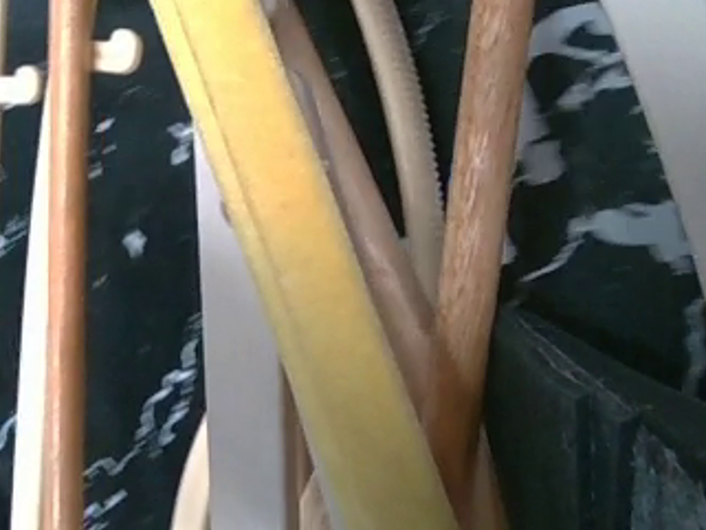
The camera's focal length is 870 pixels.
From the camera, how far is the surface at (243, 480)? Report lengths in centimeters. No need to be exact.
15 centimeters
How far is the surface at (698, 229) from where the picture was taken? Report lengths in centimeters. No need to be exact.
12 centimeters
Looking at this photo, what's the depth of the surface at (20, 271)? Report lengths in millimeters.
257 millimeters
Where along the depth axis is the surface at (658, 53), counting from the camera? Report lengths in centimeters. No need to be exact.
12 centimeters
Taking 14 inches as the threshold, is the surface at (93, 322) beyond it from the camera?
no
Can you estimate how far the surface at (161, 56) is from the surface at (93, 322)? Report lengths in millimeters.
77 millimeters
